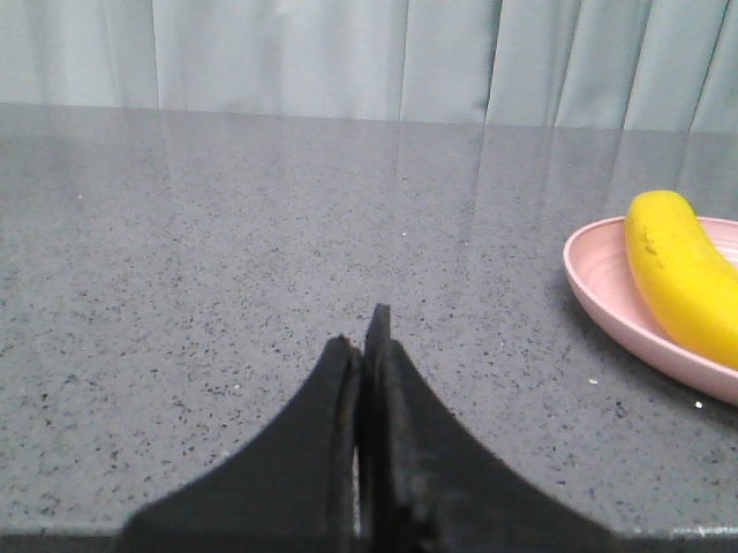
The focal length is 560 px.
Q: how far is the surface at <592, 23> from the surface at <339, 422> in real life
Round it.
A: 0.76 meters
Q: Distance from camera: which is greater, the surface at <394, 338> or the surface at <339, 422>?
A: It would be the surface at <394, 338>.
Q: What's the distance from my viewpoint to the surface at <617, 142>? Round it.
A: The camera is 0.70 meters from the surface at <617, 142>.
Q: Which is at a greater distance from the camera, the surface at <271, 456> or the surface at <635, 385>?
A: The surface at <635, 385> is farther.
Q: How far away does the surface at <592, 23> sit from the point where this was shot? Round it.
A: The surface at <592, 23> sits about 0.72 meters away.
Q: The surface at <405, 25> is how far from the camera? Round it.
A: The depth is 0.71 meters.
